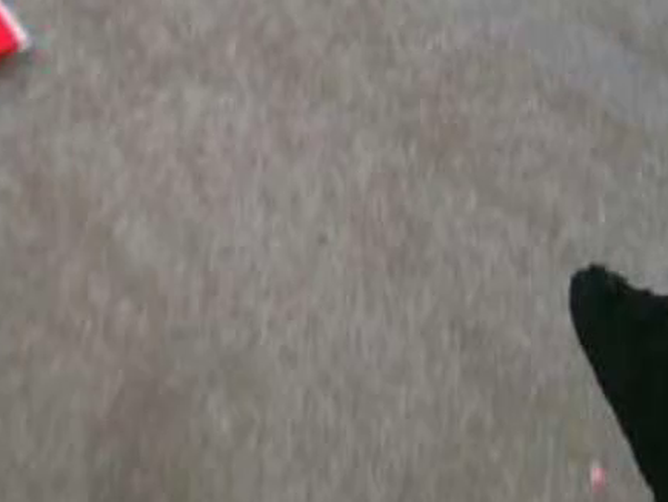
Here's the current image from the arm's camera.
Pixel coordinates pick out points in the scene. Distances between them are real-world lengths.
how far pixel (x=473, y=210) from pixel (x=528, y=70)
0.093 m.
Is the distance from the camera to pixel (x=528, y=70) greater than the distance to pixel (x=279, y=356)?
Yes.
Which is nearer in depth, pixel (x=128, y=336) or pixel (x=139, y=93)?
Pixel (x=128, y=336).
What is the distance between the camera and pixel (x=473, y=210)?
0.372 m.
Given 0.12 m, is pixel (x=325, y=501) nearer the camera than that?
No.
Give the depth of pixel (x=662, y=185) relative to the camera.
0.428 m.
